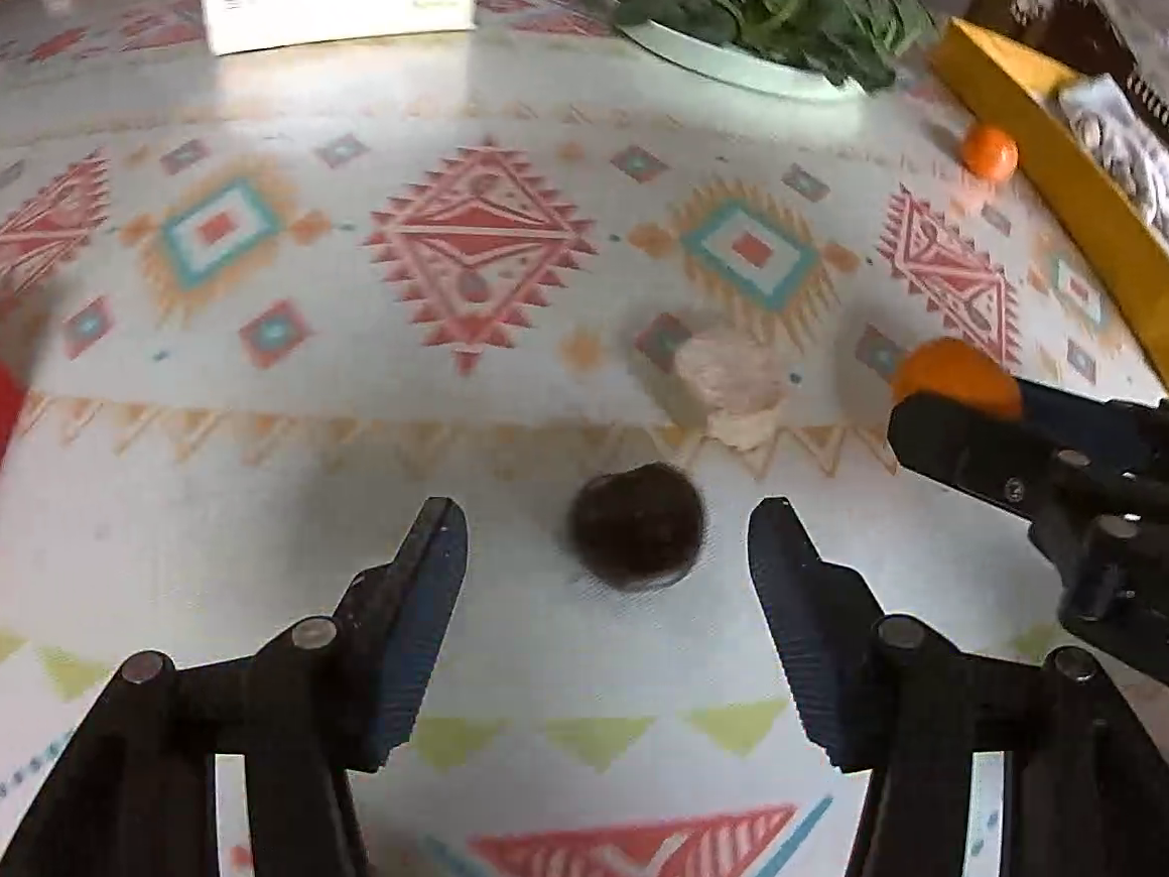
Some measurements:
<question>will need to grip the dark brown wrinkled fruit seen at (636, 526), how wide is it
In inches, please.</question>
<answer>1.1 inches</answer>
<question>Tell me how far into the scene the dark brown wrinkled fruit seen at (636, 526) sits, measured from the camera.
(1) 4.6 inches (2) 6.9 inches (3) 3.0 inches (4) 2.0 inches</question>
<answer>1</answer>
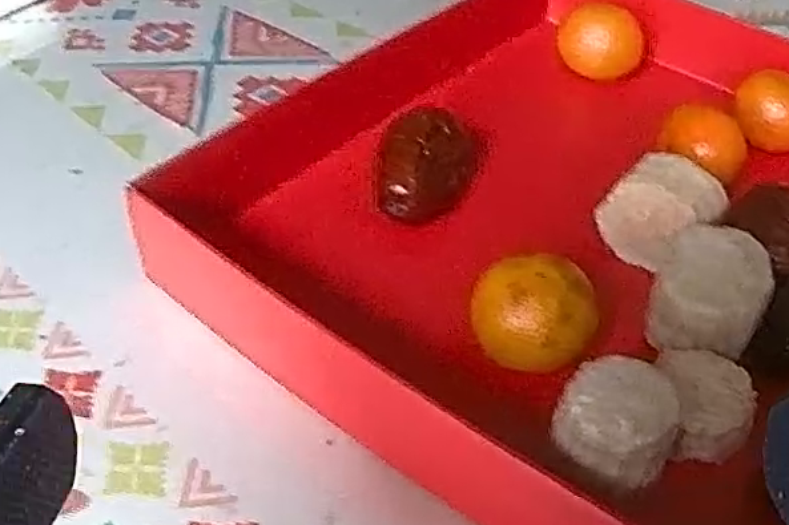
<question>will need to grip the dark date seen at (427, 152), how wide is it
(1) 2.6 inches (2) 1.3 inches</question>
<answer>2</answer>
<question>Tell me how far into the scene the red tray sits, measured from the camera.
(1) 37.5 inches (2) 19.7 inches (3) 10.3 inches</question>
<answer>3</answer>
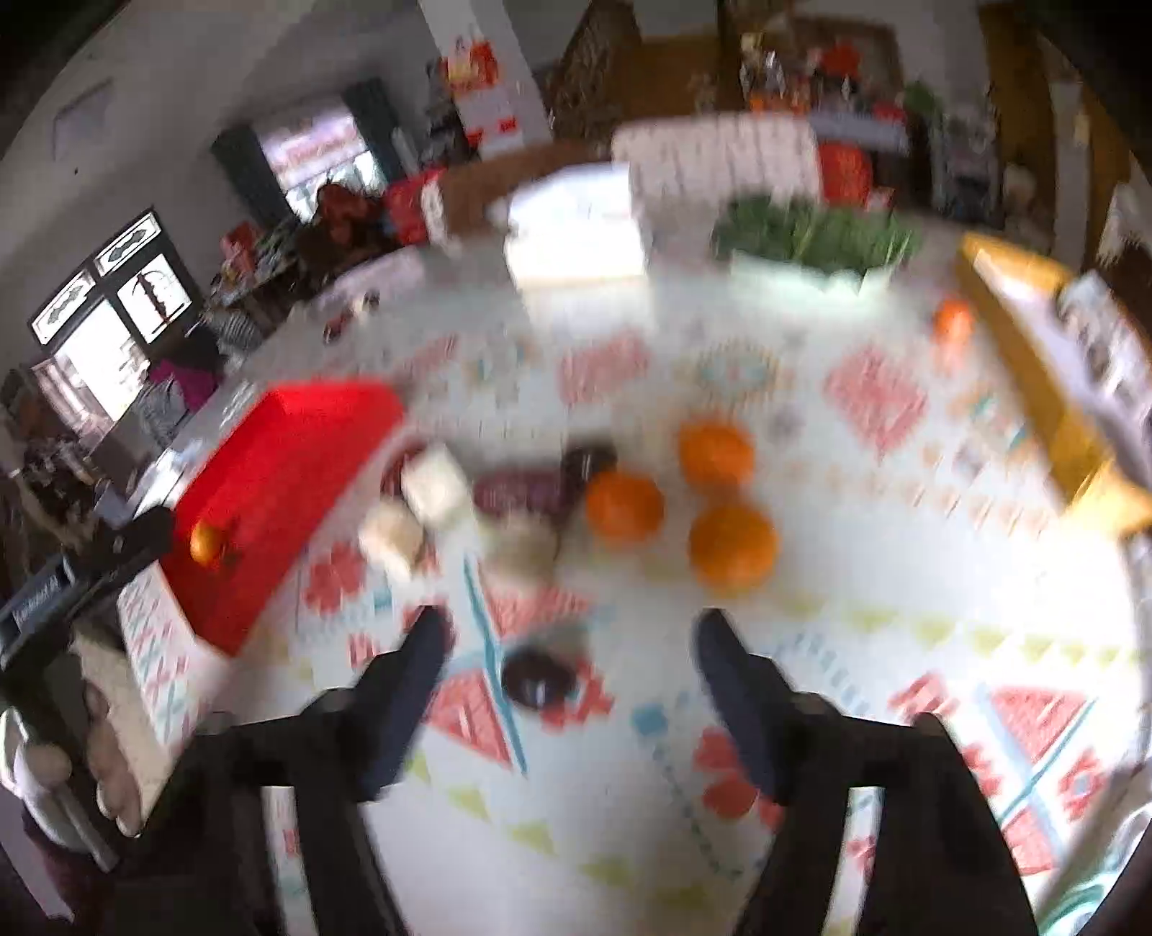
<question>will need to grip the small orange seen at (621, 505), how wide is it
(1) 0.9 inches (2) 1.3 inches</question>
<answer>2</answer>
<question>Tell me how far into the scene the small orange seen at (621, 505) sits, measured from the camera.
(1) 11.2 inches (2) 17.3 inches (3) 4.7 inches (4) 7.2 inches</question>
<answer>4</answer>
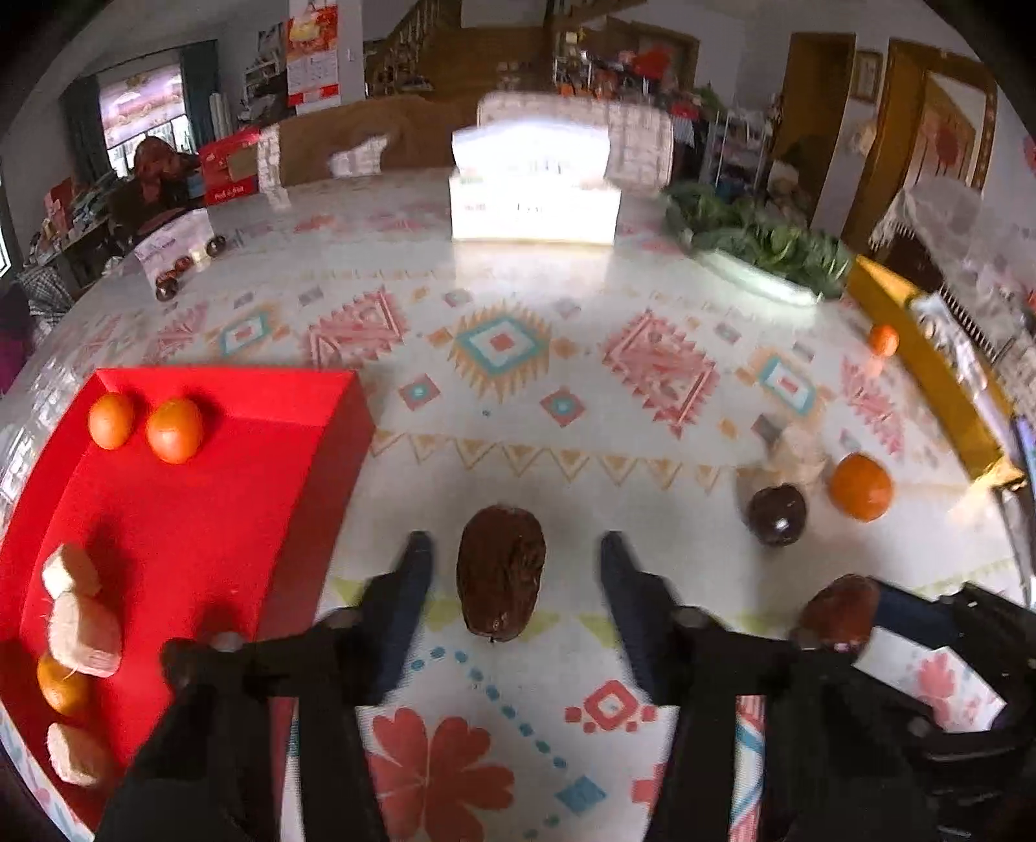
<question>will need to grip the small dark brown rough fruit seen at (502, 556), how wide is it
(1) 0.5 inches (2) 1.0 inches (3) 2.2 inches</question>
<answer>2</answer>
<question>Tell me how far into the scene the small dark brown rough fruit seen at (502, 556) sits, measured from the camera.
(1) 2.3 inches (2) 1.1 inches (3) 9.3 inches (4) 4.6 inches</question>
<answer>4</answer>
